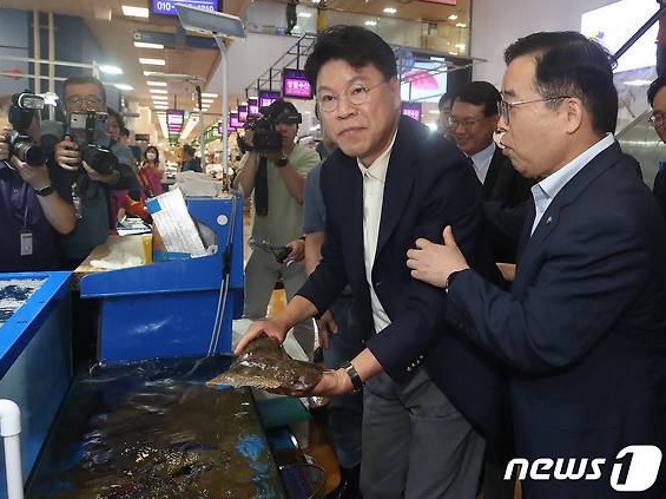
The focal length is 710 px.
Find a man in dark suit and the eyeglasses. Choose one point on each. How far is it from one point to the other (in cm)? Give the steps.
Man in dark suit: at (395, 306), depth ≈ 146.9 cm
Eyeglasses: at (514, 104), depth ≈ 130.5 cm
Gap across the image ≈ 42.8 cm
Depth gap = 146.9 - 130.5 = 16.4 cm
Distance = √(gap across the image² + depth gap²) = √(42.8² + 16.4²) = 45.8 cm
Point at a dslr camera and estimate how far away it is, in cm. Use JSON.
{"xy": [21, 127], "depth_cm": 201.9}
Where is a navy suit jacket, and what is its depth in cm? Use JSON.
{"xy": [403, 297], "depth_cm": 145.7}
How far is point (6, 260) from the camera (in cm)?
207.4
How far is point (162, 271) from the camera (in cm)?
175.2
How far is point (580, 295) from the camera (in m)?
1.176
